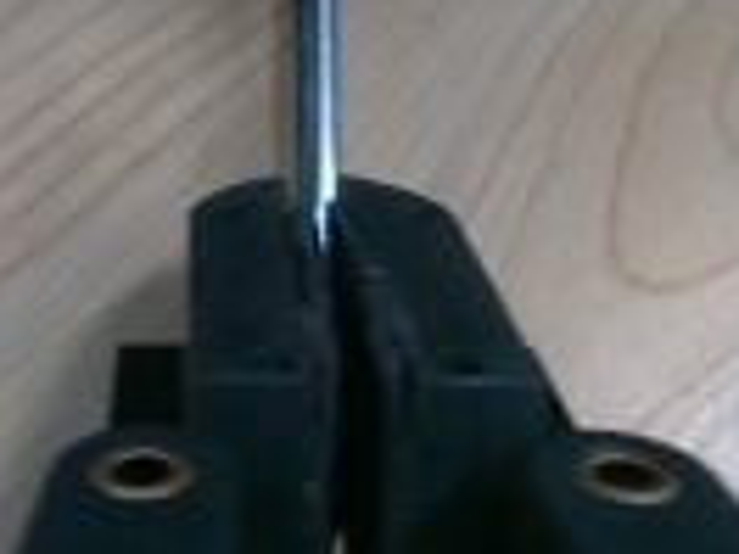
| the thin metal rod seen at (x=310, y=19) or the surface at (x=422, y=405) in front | surface at (x=422, y=405) |
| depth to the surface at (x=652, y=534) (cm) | 6.7 |
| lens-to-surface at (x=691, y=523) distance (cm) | 6.8 |
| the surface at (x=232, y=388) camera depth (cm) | 7.4 |
